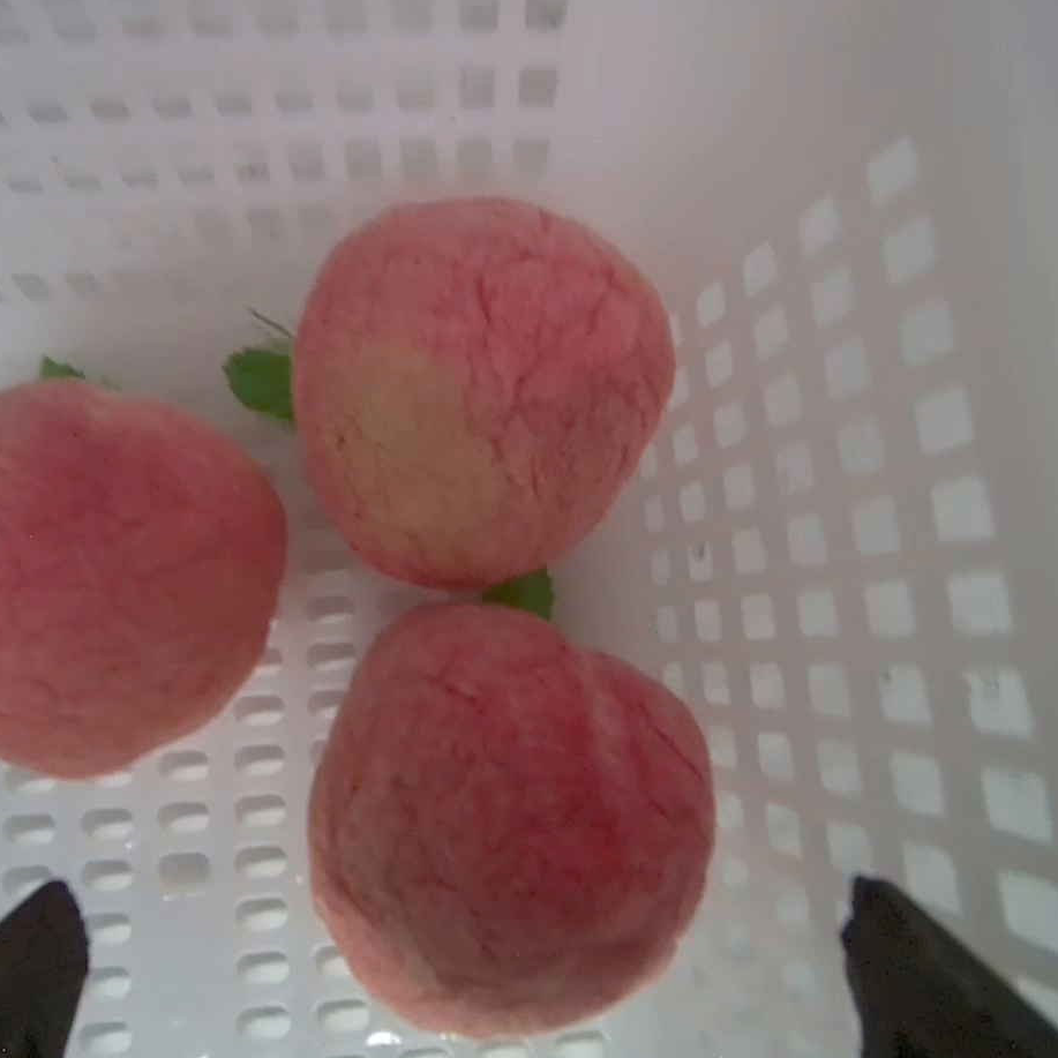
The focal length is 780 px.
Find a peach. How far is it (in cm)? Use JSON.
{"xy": [511, 800], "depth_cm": 10.4}
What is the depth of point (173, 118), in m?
0.14
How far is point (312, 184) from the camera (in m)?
0.15
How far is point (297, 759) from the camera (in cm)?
16.5
